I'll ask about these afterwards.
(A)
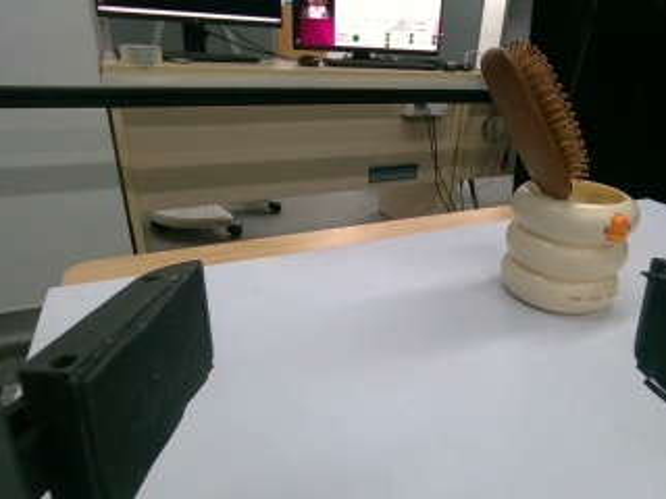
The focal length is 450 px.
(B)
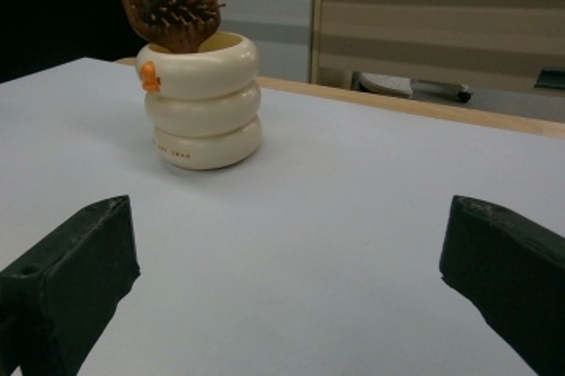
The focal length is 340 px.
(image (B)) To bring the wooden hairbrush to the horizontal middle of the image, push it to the right.
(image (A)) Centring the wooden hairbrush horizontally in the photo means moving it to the left.
